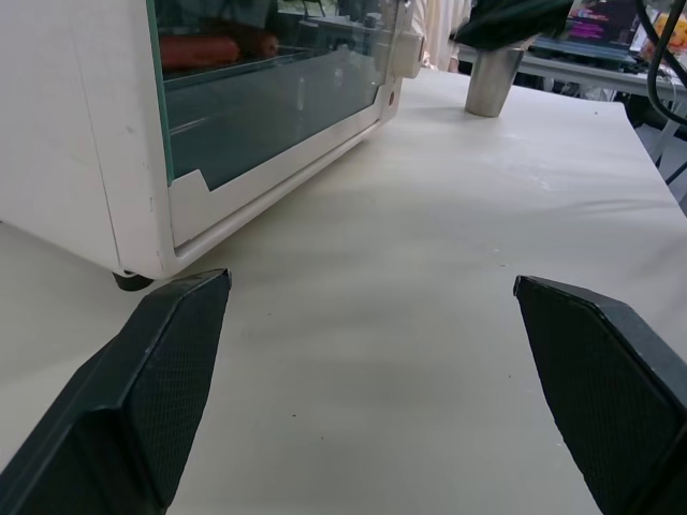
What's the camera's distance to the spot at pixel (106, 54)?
Approximately 12.4 centimeters
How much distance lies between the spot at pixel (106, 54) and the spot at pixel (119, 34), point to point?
Approximately 0.9 centimeters
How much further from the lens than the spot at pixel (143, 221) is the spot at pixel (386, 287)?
Approximately 7.6 centimeters
